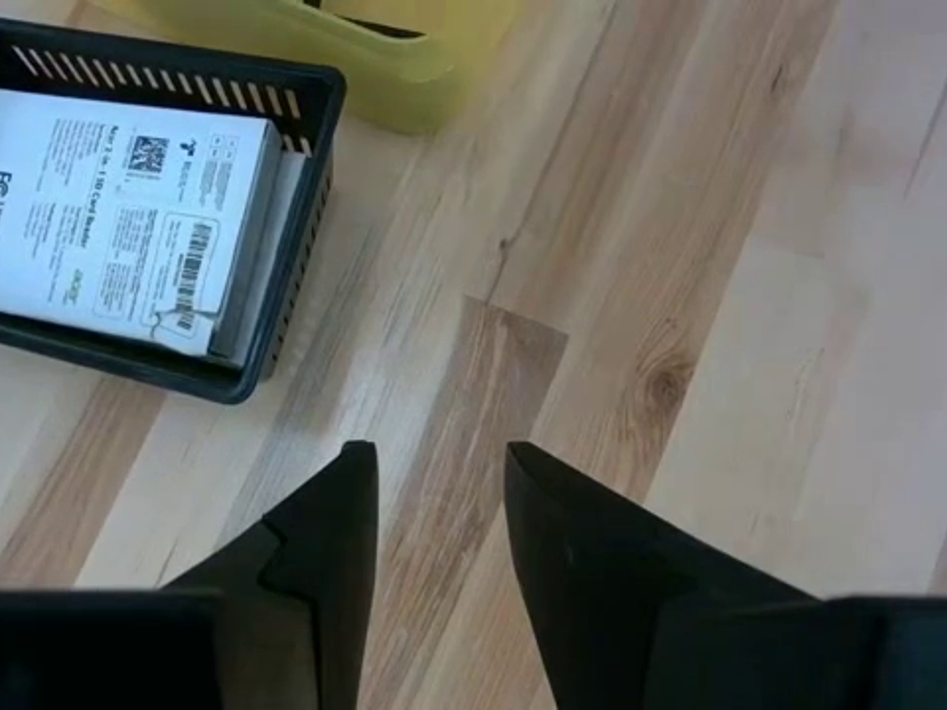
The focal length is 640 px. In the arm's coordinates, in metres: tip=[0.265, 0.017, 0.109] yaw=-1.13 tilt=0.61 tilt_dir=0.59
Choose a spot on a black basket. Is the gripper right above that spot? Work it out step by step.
Black basket: at (294, 235)
Where the gripper would land: (454, 500)
Error right in the image ≈ -0.048 m
Error up in the image ≈ 0.082 m
Image right, in the arm's axes = (cos(yaw), sin(yaw)) = (cos(-1.13), sin(-1.13)) = (0.427, -0.904)
Image up, in the arm's axes = (-sin(yaw), cos(yaw)) = (0.904, 0.427)
Move = error right × image right + error up × image up = -0.048 × (0.427, -0.904) + 0.082 × (0.904, 0.427) = (0.054, 0.078) m
New position = tip + move = (0.265, 0.017) + (0.054, 0.078) = (0.319, 0.095) m
Length of the move = √(0.054² + 0.078²) = 0.095 m
Lined up (within 0.02 m)? 0.095 ≥ 0.02, so no
